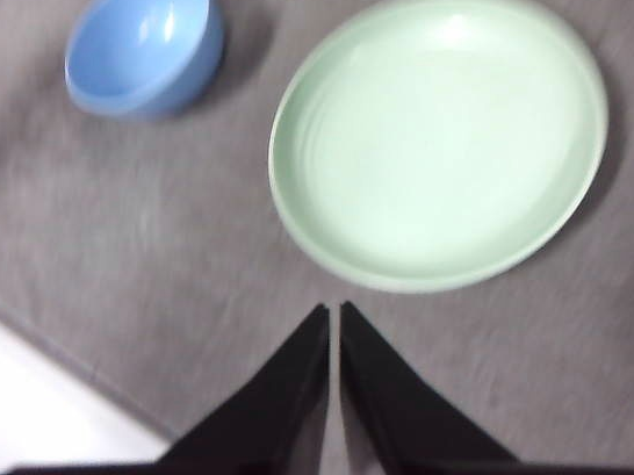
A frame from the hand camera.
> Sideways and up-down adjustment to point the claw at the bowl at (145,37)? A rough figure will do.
left 165 millimetres, up 33 millimetres
